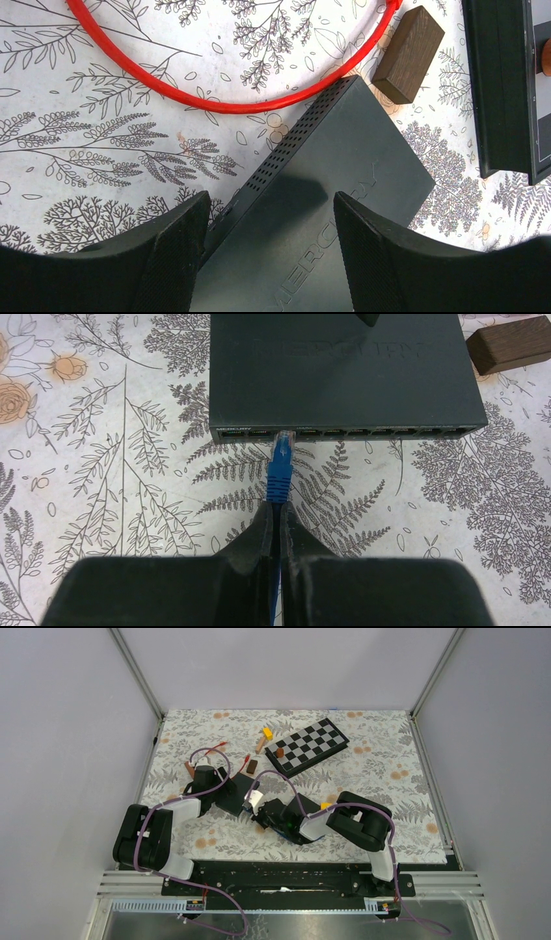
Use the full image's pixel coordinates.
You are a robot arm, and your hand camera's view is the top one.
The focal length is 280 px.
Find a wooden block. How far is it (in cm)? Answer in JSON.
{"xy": [409, 55], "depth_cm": 18.4}
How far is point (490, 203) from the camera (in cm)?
26.8
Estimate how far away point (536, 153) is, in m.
0.221
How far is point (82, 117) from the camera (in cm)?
12.5
